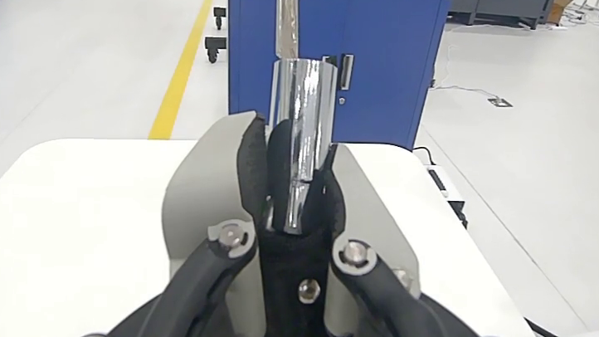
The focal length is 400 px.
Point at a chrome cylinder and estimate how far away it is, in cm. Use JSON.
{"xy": [303, 85], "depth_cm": 11.4}
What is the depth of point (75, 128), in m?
1.842
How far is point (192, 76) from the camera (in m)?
2.474
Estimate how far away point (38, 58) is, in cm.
256.4
